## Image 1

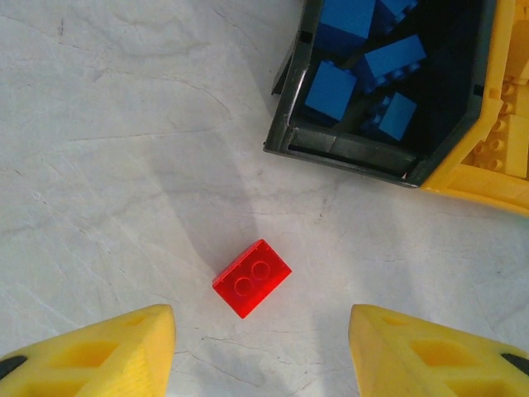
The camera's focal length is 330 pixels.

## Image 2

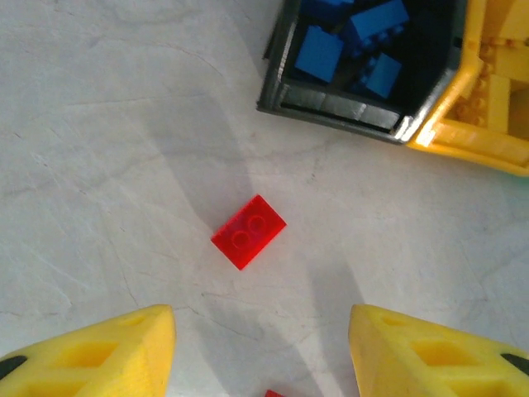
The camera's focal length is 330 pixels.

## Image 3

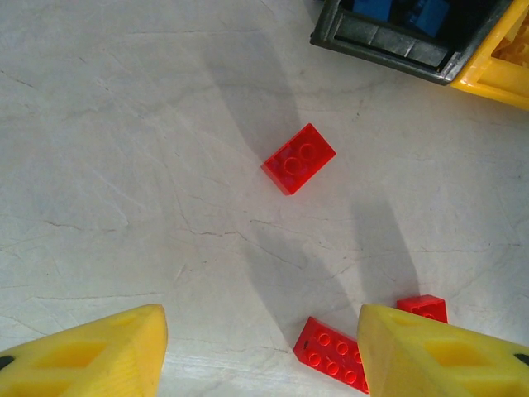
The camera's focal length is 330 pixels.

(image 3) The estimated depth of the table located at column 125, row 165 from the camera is 9.6 inches.
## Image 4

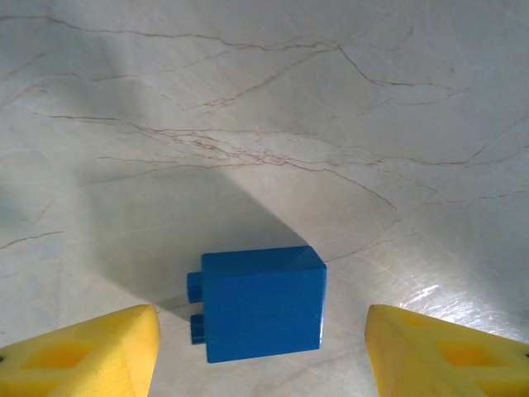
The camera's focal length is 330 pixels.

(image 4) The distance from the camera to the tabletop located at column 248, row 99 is 3.8 inches.
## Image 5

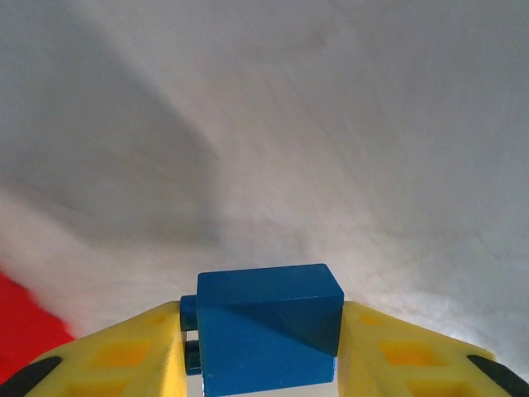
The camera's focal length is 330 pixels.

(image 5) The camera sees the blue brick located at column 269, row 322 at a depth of 3.3 inches.
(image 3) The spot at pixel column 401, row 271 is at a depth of 11.0 inches.
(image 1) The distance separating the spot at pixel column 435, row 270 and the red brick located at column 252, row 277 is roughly 6.3 inches.
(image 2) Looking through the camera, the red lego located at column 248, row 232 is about 9.2 inches away.
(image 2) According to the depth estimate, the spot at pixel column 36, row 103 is 9.2 inches from the camera.
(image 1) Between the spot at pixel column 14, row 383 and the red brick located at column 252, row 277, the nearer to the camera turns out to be the spot at pixel column 14, row 383.
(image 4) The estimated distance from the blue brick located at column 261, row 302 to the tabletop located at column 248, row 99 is 2.4 inches.
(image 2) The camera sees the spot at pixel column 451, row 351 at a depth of 2.7 inches.
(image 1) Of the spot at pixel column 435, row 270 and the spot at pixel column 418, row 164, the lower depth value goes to the spot at pixel column 418, row 164.
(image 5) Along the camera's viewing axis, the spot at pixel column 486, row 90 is 4.0 inches out.
